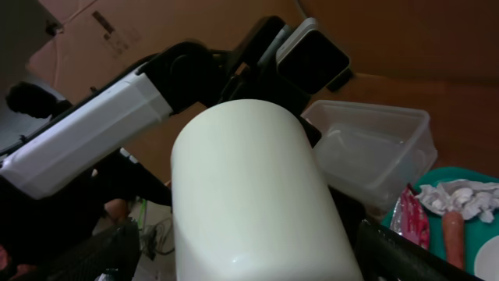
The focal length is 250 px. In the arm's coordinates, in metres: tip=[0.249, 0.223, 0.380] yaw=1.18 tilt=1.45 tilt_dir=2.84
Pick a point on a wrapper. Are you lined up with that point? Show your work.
Wrapper: pixel (460, 196)
Spot straight below the gripper: (246, 232)
Offset right in the picture ≈ 0.154 m
Offset up in the picture ≈ 0.217 m
Picture right, in the arm's axes = (cos(yaw), sin(yaw)) = (cos(1.18), sin(1.18)) = (0.381, 0.925)
Picture up, in the arm's axes = (-sin(yaw), cos(yaw)) = (-0.925, 0.381)
Move = offset right · picture right + offset up · picture up = 0.154 · (0.381, 0.925) + 0.217 · (-0.925, 0.381) = (-0.142, 0.225) m
Goal = tip + move = (0.249, 0.223) + (-0.142, 0.225) = (0.107, 0.448) m
Length of the move = √((-0.142)² + 0.225²) = 0.266 m
Lined up (within 0.02 m)? 0.266 ≥ 0.02, so no
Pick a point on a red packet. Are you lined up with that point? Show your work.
Red packet: pixel (411, 221)
Spot straight below the gripper: (246, 232)
Offset right in the picture ≈ 0.075 m
Offset up in the picture ≈ 0.212 m
Picture right, in the arm's axes = (cos(yaw), sin(yaw)) = (cos(1.18), sin(1.18)) = (0.381, 0.925)
Picture up, in the arm's axes = (-sin(yaw), cos(yaw)) = (-0.925, 0.381)
Move = offset right · picture right + offset up · picture up = 0.075 · (0.381, 0.925) + 0.212 · (-0.925, 0.381) = (-0.168, 0.150) m
Goal = tip + move = (0.249, 0.223) + (-0.168, 0.150) = (0.081, 0.373) m
Length of the move = √((-0.168)² + 0.150²) = 0.225 m
Lined up (within 0.02 m)? 0.225 ≥ 0.02, so no
